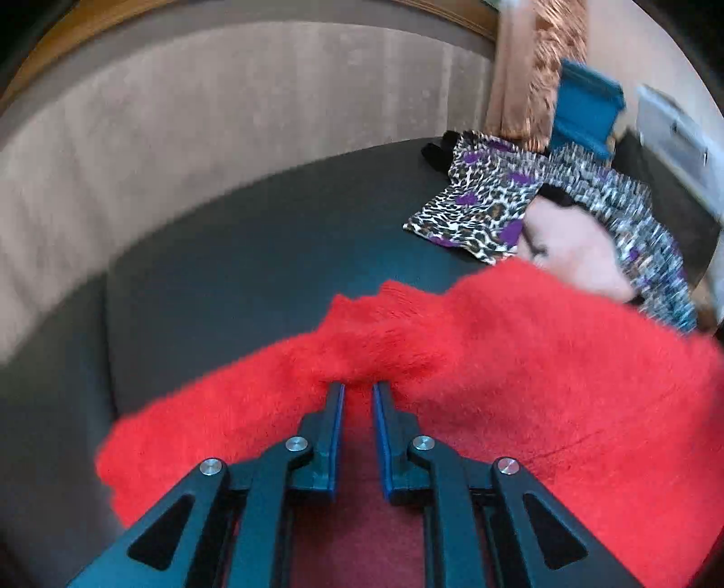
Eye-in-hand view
Query: The spot at (245, 348) and the spot at (500, 117): distance? Answer in centimetres. A rough figure will do.
Result: 74 cm.
Query: Which of these two is further from the camera: the spot at (500, 117), the spot at (234, 389)?
Result: The spot at (500, 117).
Query: Camera-to-spot at (133, 426) range? Answer in centimetres. A rough figure will do.
Result: 12 cm.
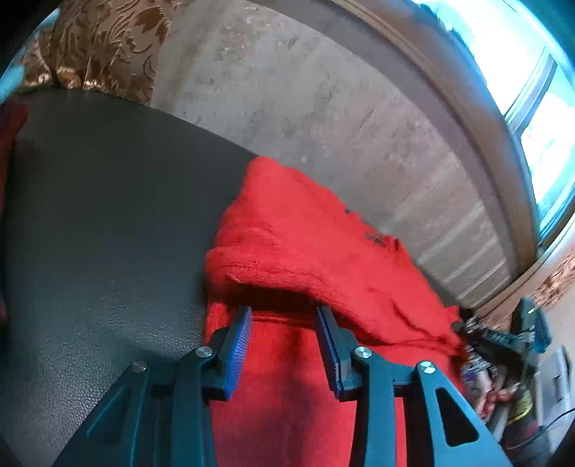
Query: The dark counter at (100, 222) and the spot at (151, 349): distance? Answer in centimetres. A rough figure will do.
Result: 10 cm.
Query: Which of these two is further from the camera: the spot at (441, 262), the spot at (288, 387)?
Result: The spot at (441, 262).
Query: Camera-to-spot at (151, 349) range? Answer in centimetres. A rough figure will do.
Result: 10 cm.
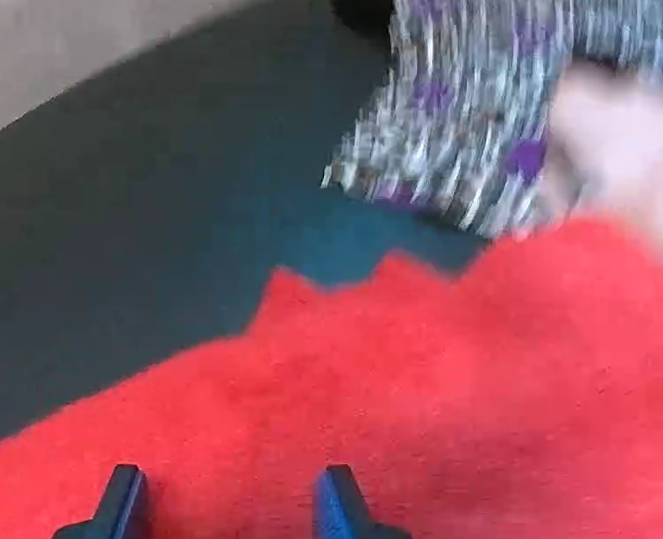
Query: The dark leather-like sofa seat at (82, 246) and the spot at (339, 422): distance? Answer in centimetres. A rough figure will do.
Result: 17 cm.
Query: Which of these two is further from the camera: the spot at (339, 422), the dark leather-like sofa seat at (82, 246)?
Result: The dark leather-like sofa seat at (82, 246).
Query: Camera-to-spot at (53, 290) range? Answer in centimetres. A rough figure will do.
Result: 23 cm.
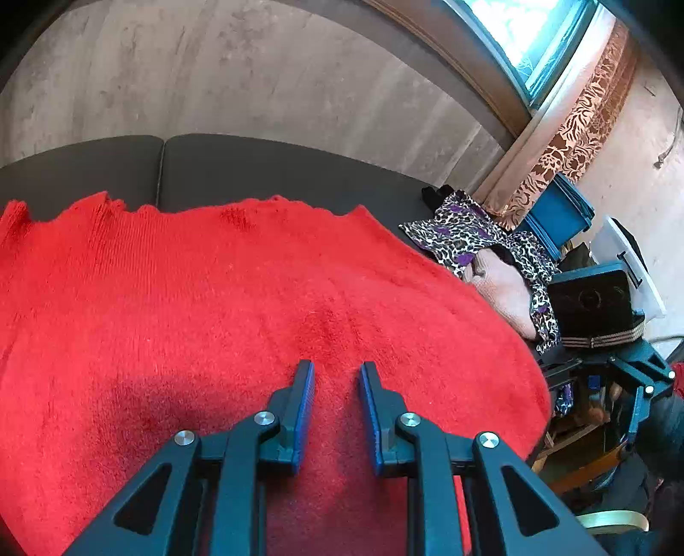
Query: The dark table at (240, 167) and the leopard-print garment at (462, 231): distance? Answer in centimetres. A rough figure will do.
Result: 33 cm.
Query: Which of these two is further from the camera: the dark table at (240, 167), the fuzzy red knit garment at (240, 291)?
Result: The dark table.
Query: Camera-to-leopard-print garment at (462, 231) range? Answer in centimetres. A rough figure will do.
Result: 37 cm.
